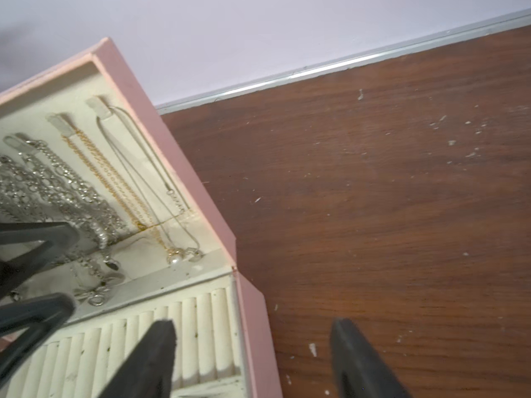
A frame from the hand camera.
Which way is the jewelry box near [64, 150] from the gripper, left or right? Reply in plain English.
Measured against the claw, the jewelry box lies left.
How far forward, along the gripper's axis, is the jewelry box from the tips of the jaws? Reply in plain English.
Depth-wise, along the approach, the jewelry box lies in front of the fingers by 10.0 cm.
